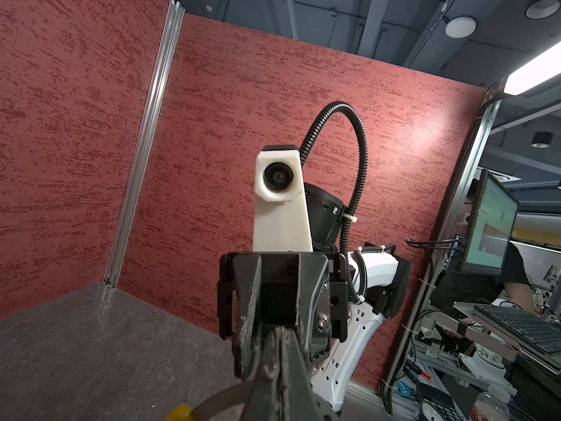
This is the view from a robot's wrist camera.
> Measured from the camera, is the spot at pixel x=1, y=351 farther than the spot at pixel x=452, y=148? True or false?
false
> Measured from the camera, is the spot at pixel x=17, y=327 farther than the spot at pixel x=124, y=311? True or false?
false
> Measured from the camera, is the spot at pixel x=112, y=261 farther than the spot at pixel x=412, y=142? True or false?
true
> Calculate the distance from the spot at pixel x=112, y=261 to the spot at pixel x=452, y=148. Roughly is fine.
around 1193mm
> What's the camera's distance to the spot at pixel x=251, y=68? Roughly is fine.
around 784mm
